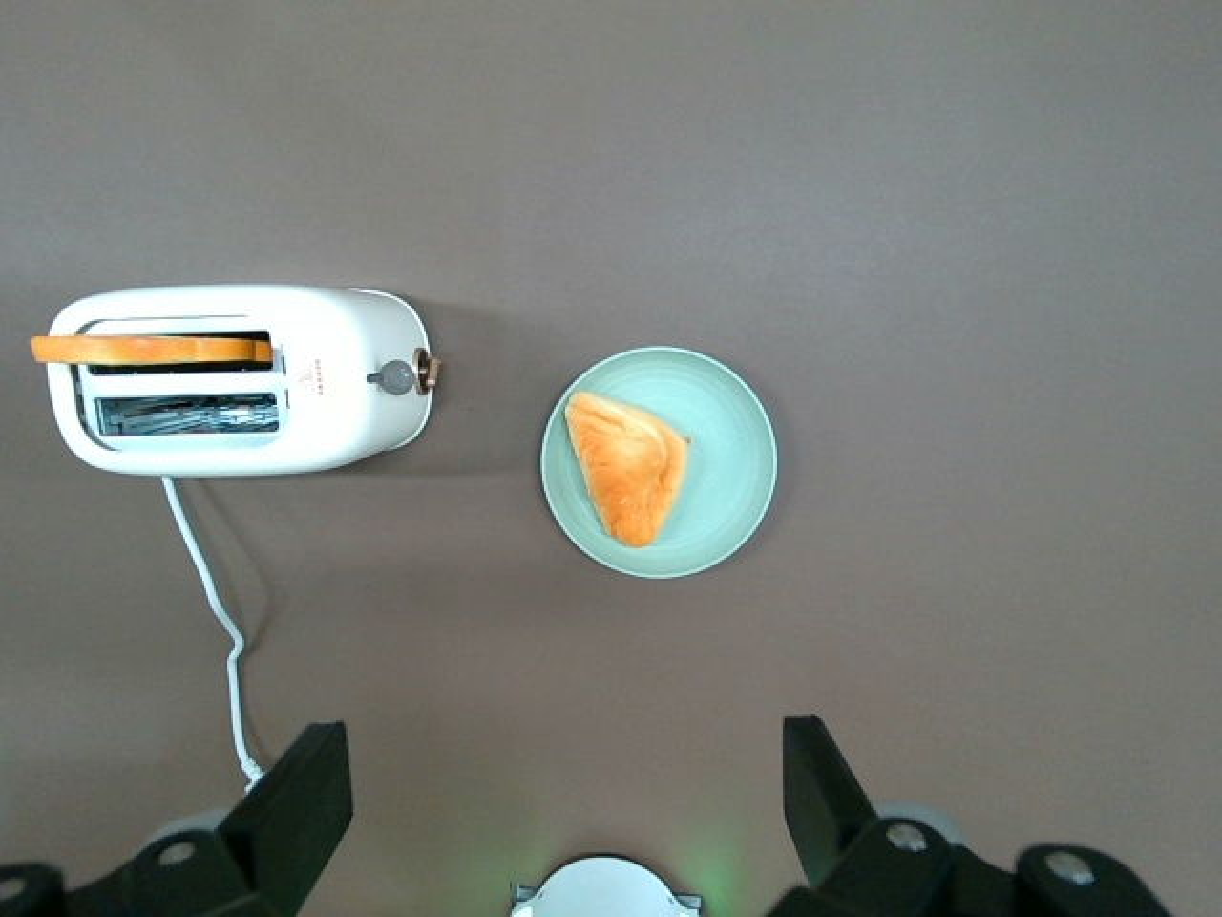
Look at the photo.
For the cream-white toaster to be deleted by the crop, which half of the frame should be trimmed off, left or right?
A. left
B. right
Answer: A.
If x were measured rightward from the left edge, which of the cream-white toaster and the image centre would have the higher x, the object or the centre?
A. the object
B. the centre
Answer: B.
